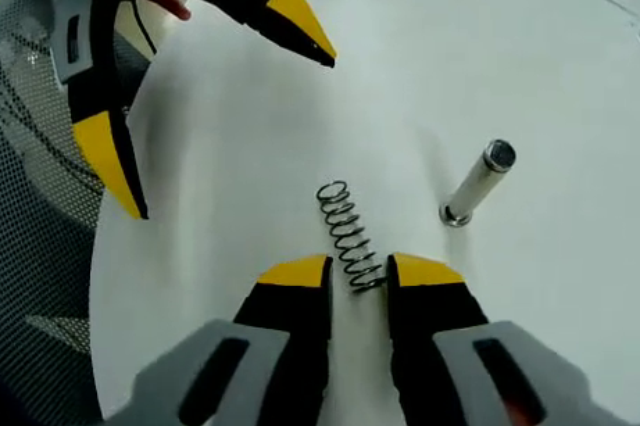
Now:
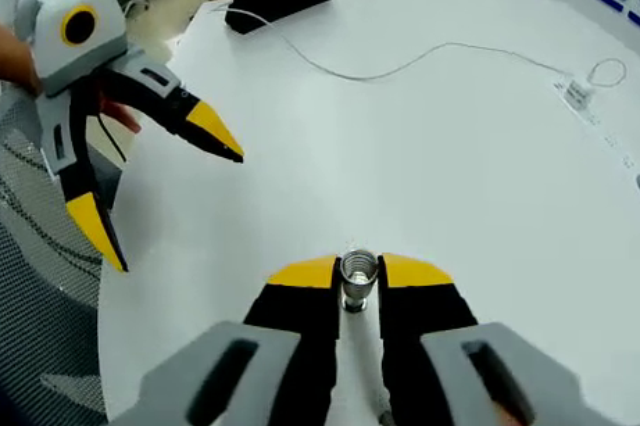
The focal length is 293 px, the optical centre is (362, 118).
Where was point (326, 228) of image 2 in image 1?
[415, 112]
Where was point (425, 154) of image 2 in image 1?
[518, 50]
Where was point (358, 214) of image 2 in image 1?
[453, 100]
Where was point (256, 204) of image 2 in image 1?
[322, 82]
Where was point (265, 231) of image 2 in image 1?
[334, 112]
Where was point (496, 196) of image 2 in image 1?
[593, 105]
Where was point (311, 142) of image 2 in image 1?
[389, 23]
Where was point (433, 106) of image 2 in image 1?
[518, 9]
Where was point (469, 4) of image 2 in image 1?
out of view
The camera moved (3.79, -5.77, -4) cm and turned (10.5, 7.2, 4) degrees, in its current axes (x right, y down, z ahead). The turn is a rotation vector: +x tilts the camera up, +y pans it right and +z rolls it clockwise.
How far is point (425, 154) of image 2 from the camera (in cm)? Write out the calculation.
In image 1: (518, 50)
Lens distortion: too large to triangulate
Depth by eye ~ 27.6 cm
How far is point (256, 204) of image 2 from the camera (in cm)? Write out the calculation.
In image 1: (322, 82)
Lens distortion: too large to triangulate
Depth by eye ~ 22.5 cm
